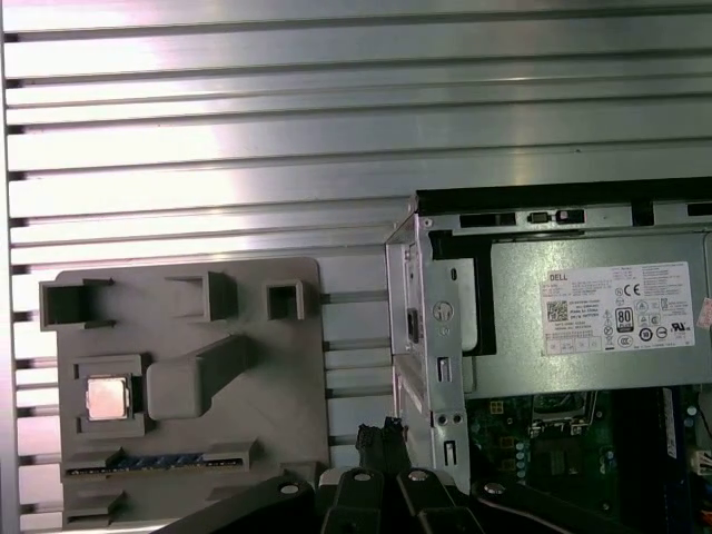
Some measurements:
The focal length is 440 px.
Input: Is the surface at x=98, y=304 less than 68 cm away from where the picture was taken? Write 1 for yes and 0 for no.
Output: 1
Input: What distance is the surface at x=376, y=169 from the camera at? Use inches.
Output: roughly 14.9 in
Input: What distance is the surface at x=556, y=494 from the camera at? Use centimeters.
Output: roughly 35.5 cm
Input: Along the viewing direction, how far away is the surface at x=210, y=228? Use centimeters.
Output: roughly 37.4 cm
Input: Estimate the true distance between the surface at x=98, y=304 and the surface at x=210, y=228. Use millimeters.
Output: roughly 112 mm
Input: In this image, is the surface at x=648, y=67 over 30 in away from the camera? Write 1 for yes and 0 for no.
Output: 0
